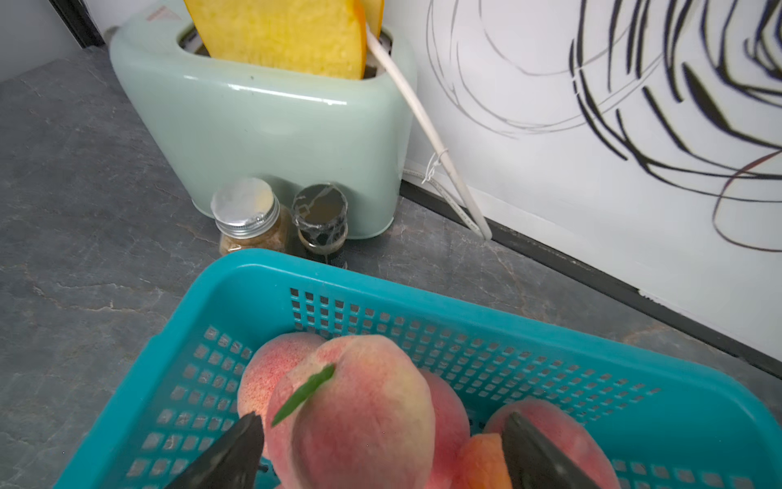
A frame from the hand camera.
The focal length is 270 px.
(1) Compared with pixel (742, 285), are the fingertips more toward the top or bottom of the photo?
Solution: Bottom.
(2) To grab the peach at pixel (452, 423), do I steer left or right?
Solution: Right.
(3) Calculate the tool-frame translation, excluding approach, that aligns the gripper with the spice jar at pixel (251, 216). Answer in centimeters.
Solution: Left 9.0 centimeters, then up 2.1 centimeters.
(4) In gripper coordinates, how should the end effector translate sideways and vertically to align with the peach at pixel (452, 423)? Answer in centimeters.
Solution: Right 4.3 centimeters, then down 8.6 centimeters.
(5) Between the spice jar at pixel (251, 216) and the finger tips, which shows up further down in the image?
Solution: The finger tips.
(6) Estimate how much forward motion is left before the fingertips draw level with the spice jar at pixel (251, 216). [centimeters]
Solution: 10.8 centimeters.
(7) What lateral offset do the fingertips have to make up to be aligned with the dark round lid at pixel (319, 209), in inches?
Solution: Left 1.9 inches.
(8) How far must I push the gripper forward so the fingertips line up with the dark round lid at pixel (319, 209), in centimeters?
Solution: 12.7 centimeters.
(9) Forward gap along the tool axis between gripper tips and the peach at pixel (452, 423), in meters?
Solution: 0.046 meters.
